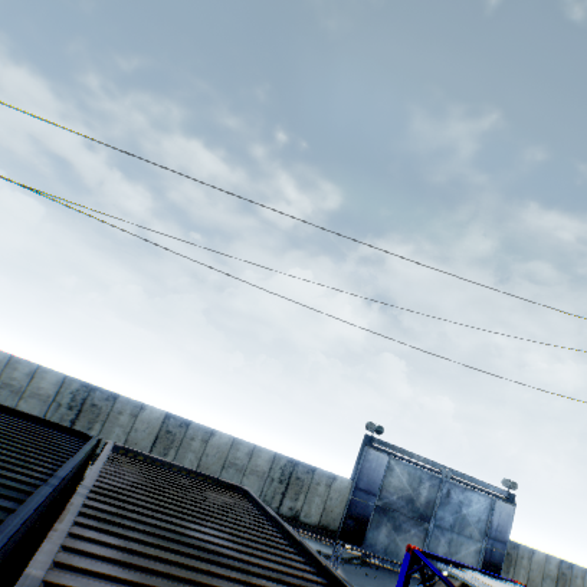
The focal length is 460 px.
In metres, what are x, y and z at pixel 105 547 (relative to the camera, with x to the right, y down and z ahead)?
(-1.29, 1.78, 3.30)

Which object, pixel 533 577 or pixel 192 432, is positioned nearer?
pixel 192 432

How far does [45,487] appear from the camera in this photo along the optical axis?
3.77 meters

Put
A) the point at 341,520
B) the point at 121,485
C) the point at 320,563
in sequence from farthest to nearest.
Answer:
the point at 341,520
the point at 121,485
the point at 320,563

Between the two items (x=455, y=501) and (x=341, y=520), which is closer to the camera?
(x=341, y=520)

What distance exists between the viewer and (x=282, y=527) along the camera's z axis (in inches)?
233

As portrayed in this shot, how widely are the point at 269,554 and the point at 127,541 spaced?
1685 millimetres

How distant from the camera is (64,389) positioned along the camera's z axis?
22.6 metres

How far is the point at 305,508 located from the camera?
80.8 feet

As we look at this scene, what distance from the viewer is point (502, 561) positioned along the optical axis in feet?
89.6

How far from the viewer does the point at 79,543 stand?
3.15m

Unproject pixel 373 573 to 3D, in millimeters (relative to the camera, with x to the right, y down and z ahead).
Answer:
(4004, 13727, 21831)

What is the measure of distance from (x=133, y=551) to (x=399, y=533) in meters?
26.5

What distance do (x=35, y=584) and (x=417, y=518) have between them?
28.5 metres

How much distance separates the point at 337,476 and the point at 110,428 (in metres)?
12.2

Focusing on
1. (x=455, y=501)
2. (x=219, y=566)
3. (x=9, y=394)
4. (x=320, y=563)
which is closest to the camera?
(x=219, y=566)

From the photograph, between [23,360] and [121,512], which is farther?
[23,360]

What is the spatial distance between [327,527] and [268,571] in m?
23.3

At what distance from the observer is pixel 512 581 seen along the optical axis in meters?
9.07

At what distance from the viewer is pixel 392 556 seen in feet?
83.5

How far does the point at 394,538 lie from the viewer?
84.1ft

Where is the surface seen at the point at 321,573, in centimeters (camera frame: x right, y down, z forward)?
(30, 281, 451)

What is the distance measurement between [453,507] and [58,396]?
901 inches
